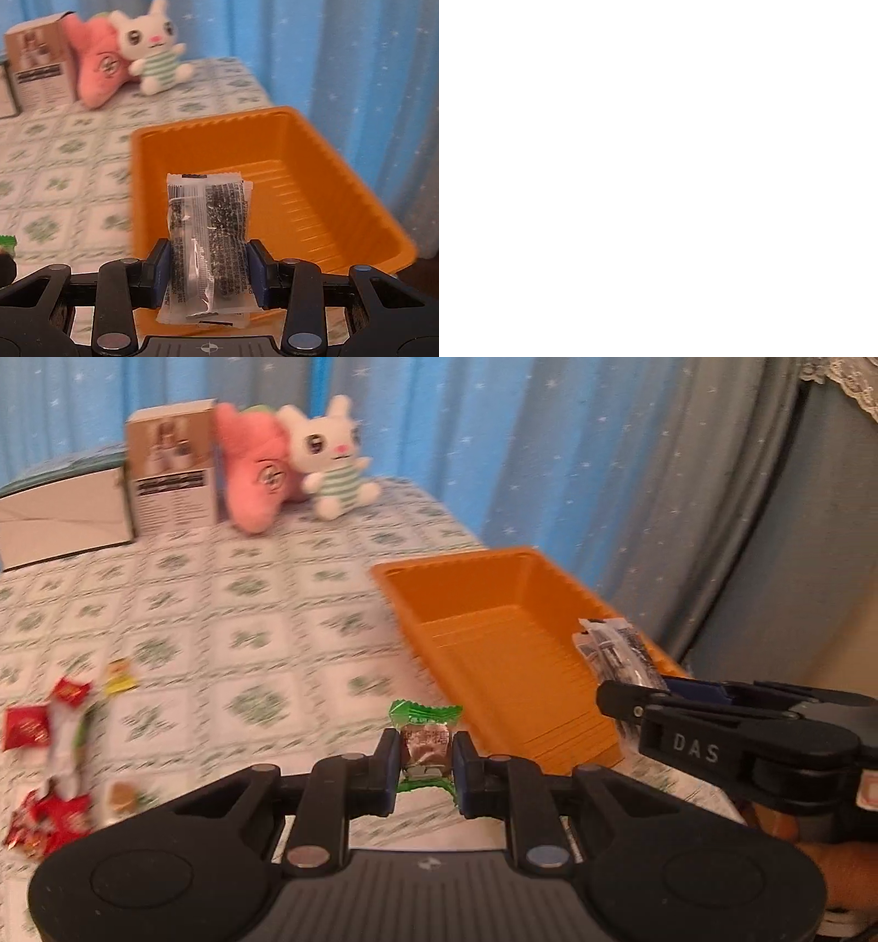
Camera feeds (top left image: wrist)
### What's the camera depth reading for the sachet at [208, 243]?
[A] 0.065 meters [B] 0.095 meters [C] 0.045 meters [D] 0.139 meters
[D] 0.139 meters

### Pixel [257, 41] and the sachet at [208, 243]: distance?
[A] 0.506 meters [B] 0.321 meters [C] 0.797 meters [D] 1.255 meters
[C] 0.797 meters

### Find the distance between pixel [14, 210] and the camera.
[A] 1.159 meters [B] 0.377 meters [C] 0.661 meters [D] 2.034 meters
[B] 0.377 meters

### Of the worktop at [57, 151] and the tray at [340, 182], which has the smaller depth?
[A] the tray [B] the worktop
[A] the tray

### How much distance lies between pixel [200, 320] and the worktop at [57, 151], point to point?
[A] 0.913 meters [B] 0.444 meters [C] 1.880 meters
[B] 0.444 meters

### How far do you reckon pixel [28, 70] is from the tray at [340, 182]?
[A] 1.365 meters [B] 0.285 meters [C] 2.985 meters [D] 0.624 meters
[D] 0.624 meters

